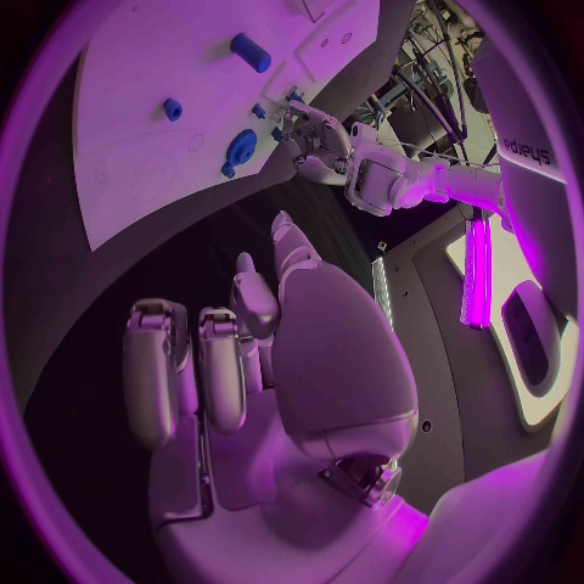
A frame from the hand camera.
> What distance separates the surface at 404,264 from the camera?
202.0 centimeters
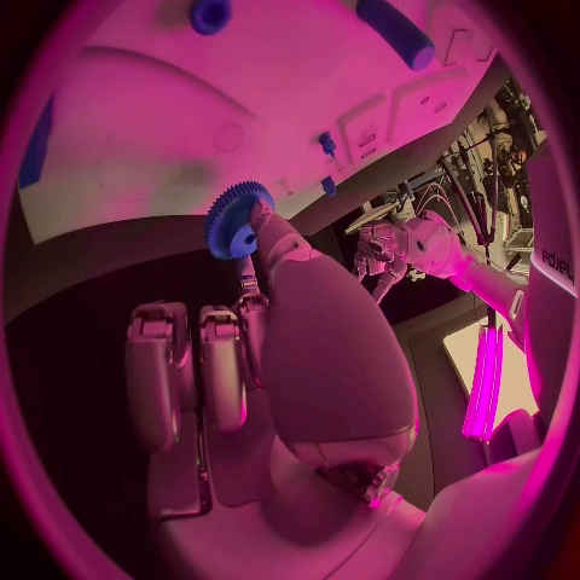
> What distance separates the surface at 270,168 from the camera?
15.9 centimeters
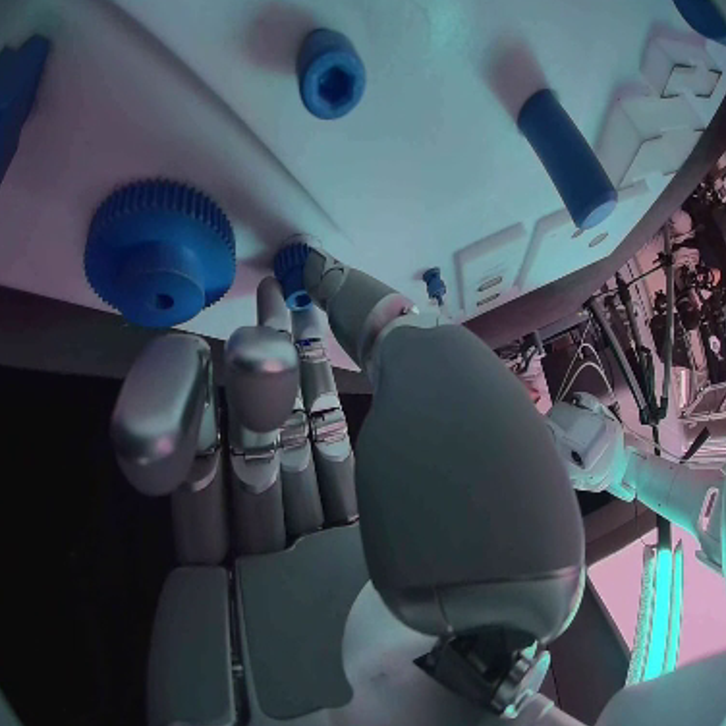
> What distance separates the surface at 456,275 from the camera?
19.8 centimeters
